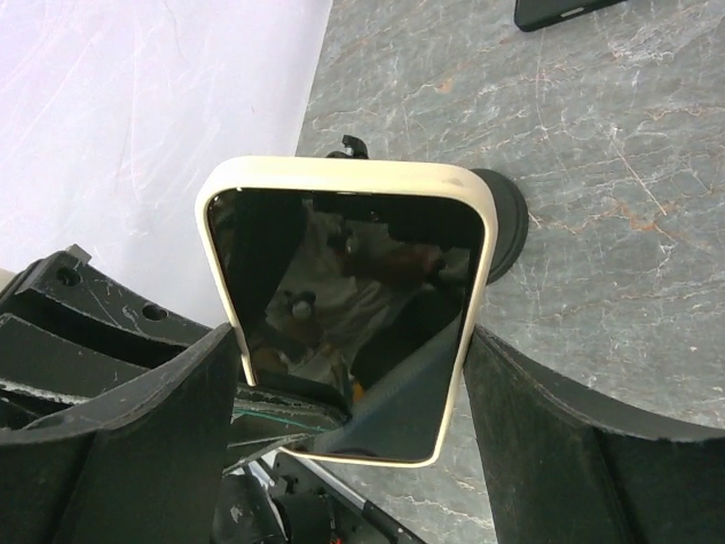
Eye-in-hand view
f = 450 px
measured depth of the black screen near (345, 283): 0.125 metres
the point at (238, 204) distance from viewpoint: 0.109 metres
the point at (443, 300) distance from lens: 0.125 metres
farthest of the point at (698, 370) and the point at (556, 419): the point at (698, 370)
